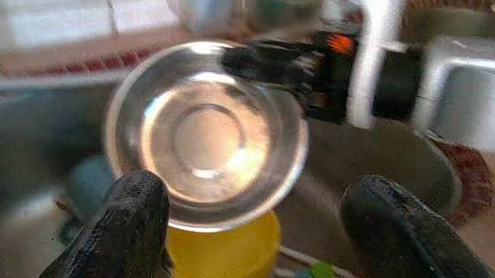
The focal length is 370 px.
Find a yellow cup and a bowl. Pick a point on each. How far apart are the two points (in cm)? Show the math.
Yellow cup: pixel (220, 255), depth ≈ 31.5 cm
Bowl: pixel (206, 136), depth ≈ 28.4 cm
Difference in the image plane ≈ 10.1 cm
Depth difference = 31.5 − 28.4 = 3.1 cm
Total distance = √(difference in the image plane² + depth difference²) = √(10.1² + 3.1²) = 10.6 cm
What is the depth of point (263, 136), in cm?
27.2
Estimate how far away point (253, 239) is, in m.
0.32
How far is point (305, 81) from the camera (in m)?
0.22
